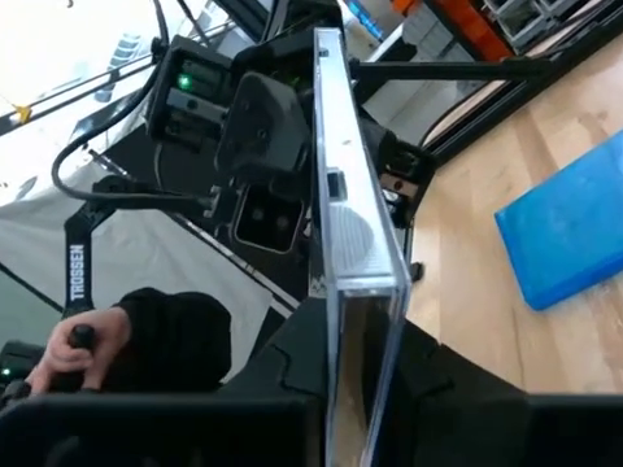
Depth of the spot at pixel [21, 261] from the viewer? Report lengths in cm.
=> approximately 217.6 centimeters
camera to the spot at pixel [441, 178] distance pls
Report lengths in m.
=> approximately 0.617 meters
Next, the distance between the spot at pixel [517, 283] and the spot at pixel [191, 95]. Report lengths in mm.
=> approximately 287 millimeters
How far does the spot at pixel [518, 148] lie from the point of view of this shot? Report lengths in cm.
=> approximately 50.2 centimeters
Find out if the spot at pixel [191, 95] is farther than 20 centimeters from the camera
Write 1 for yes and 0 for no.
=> 1
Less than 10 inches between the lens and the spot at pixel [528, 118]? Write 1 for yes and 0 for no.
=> 0
